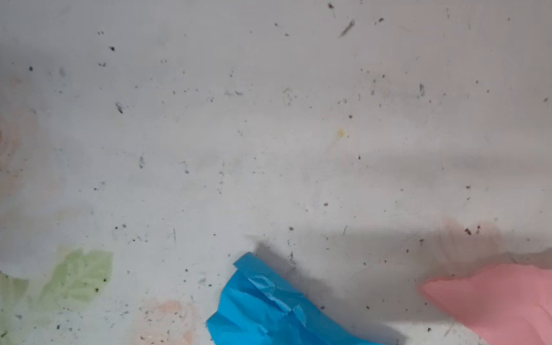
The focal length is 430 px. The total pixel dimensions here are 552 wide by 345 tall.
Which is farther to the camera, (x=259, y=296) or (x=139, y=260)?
(x=139, y=260)

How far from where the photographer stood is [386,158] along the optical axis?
0.223 m

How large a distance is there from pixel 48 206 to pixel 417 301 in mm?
218

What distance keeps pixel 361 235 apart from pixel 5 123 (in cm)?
21.7

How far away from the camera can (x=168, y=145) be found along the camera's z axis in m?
0.264

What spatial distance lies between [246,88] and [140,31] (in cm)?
6.7

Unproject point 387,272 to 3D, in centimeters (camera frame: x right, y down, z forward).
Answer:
(6.0, 5.0, 21.8)

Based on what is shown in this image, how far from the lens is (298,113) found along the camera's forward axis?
0.241m

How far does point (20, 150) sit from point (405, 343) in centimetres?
24.4

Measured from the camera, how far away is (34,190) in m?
0.288

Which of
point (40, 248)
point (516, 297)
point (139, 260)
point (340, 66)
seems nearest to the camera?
point (516, 297)

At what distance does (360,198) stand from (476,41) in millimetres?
95

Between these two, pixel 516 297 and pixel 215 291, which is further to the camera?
pixel 215 291

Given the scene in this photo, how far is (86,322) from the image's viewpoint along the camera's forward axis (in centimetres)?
27.2

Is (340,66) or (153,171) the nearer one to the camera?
(340,66)

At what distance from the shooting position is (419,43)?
22.3 centimetres

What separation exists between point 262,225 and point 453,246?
10.3 cm

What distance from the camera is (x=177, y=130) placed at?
0.862 feet

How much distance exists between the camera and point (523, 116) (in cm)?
20.3

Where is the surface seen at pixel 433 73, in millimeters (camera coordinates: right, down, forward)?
(82, -47, 220)

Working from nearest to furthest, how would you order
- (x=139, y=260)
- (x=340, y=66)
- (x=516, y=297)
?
(x=516, y=297), (x=340, y=66), (x=139, y=260)

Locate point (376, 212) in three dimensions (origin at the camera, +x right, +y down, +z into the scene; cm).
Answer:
(5.4, 2.0, 22.3)

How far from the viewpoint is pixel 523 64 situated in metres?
0.205
